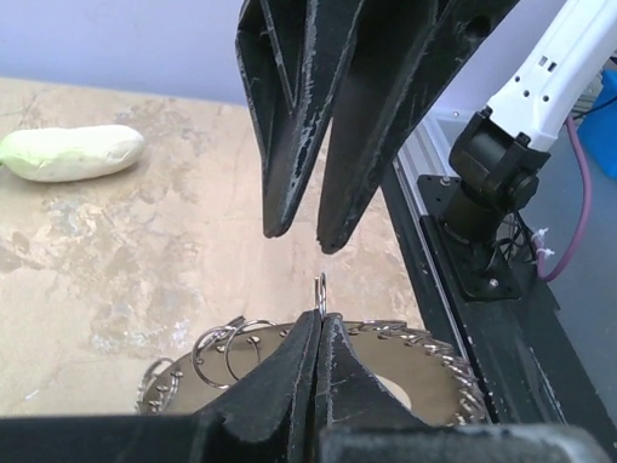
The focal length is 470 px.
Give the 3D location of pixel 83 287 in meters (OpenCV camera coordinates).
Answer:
(-0.192, 0.049, 0.419)

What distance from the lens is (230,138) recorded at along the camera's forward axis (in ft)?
2.011

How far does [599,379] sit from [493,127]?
266 mm

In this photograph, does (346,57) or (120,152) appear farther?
(120,152)

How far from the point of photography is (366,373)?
94mm

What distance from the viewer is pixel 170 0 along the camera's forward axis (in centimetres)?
62.1

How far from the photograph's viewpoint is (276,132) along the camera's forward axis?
158mm

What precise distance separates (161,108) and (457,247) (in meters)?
0.415

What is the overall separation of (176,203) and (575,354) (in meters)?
0.438

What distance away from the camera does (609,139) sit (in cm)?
70.9

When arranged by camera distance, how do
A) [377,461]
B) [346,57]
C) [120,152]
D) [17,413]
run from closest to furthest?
[377,461], [346,57], [17,413], [120,152]

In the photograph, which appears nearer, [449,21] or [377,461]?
[377,461]

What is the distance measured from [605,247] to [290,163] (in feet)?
1.950

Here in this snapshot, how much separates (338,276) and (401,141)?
34.4 cm

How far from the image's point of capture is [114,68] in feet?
2.215

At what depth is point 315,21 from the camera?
12.5cm

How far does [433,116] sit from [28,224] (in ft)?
1.859

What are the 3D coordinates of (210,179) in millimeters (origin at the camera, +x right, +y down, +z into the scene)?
(-110, -58, 549)

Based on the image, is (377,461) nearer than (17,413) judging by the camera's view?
Yes

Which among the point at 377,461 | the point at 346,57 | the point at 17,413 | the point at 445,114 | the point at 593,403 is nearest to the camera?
the point at 377,461

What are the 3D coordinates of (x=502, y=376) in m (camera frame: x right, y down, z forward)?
(0.180, 0.134, 0.420)

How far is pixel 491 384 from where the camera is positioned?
1.351 ft

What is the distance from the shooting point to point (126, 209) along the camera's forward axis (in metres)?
0.494
